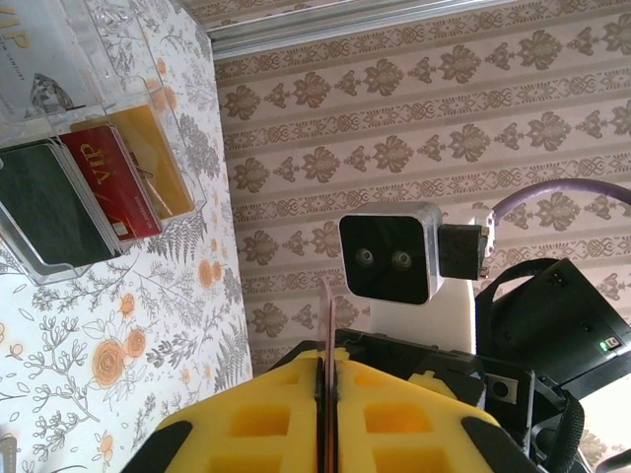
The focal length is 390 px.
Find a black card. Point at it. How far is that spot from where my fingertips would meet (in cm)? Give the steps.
Where the fingertips would meet: at (326, 377), depth ≈ 9.4 cm
Black card: at (40, 199), depth ≈ 24.2 cm
Forward = object depth - fingertip depth = 24.2 - 9.4 = 14.8 cm
Right of the fingertips ≈ -17.9 cm
Down from the fingertips ≈ -5.8 cm
Straight-line distance = √(forward² + right² + down²) = √(14.8² + (-17.9)² + (-5.8)²) = 23.9 cm
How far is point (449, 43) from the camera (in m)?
0.681
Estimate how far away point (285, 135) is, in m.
0.728
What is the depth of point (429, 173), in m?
0.691
